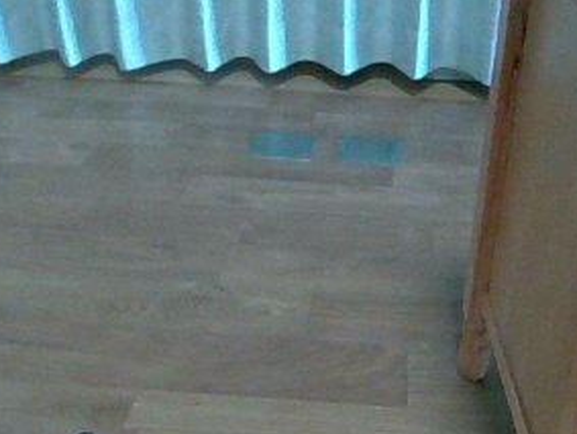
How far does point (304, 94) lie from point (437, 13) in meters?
0.363

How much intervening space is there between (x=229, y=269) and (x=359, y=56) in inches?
36.87

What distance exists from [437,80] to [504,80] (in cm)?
128.8

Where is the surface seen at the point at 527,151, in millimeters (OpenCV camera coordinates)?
(214, -58, 724)

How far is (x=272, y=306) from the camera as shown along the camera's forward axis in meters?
1.133

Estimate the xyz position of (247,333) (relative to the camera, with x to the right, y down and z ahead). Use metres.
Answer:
(-0.053, 0.155, 1.078)

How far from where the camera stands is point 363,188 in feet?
4.832

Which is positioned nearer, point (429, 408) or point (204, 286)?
point (429, 408)

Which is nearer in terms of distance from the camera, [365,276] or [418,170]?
[365,276]

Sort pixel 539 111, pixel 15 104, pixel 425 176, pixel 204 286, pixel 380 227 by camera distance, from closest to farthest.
pixel 539 111 → pixel 204 286 → pixel 380 227 → pixel 425 176 → pixel 15 104

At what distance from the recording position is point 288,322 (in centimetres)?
109.5

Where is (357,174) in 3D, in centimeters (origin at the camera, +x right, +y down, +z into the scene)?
(13.1, -7.8, 152.8)

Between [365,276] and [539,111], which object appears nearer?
[539,111]

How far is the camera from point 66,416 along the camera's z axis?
934mm

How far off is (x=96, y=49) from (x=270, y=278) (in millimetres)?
1074

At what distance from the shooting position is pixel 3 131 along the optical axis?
174.5 centimetres

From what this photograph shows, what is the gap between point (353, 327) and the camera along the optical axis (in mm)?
1082

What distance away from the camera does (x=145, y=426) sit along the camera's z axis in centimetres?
91.5

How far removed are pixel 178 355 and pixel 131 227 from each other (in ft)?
1.237

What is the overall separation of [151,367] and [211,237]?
1.145ft

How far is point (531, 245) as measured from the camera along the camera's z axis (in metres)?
0.707

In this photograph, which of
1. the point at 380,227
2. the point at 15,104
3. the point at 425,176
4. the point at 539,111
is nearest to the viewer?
the point at 539,111

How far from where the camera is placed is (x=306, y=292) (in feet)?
3.822
